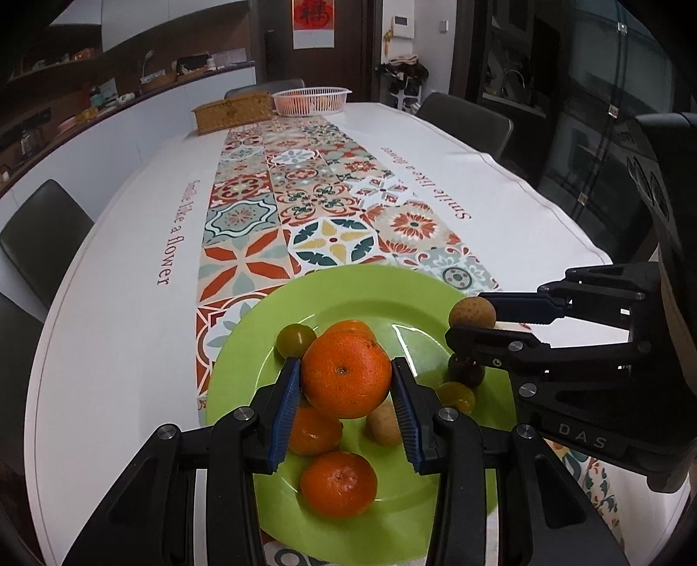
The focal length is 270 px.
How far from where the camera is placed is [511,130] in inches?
17.69

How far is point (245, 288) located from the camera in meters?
0.240

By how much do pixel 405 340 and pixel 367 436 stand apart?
7.8 cm

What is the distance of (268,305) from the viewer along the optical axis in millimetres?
200

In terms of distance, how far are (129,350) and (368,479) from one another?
0.770 feet

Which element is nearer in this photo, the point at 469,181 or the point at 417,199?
the point at 417,199

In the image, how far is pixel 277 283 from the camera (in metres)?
0.244

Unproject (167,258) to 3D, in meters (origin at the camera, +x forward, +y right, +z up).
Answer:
(0.271, -0.215, 0.046)

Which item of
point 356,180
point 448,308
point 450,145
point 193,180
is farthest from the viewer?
point 450,145

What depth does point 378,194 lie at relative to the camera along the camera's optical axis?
35.1cm

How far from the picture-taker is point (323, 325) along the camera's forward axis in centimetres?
20.4

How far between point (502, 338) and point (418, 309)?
0.099 metres

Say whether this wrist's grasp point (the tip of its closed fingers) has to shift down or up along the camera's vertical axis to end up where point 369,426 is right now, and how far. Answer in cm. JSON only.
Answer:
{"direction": "down", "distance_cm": 4.1}

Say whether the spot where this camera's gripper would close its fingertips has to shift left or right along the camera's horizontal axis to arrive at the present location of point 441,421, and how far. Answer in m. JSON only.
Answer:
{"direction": "right", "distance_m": 0.030}

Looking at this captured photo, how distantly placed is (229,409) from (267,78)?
7.524ft

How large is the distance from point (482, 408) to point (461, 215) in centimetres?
25.9

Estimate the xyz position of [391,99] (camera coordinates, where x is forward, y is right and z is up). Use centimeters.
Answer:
(168.4, 36.3, 155.5)

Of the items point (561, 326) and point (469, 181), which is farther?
point (469, 181)

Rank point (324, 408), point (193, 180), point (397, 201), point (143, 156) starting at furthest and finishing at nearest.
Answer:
point (143, 156) → point (193, 180) → point (397, 201) → point (324, 408)

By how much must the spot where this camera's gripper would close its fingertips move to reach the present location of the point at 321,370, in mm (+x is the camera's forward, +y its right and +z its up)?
(-28, -9, 6)

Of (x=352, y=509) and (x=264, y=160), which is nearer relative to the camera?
(x=352, y=509)

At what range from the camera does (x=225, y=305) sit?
0.226m

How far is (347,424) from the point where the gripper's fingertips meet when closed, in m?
0.056

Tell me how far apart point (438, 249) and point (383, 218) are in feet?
0.254

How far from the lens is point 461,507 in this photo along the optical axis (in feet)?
0.133

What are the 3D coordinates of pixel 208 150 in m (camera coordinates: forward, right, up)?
(0.531, -0.342, 0.361)

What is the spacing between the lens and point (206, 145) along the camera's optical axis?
0.567 m
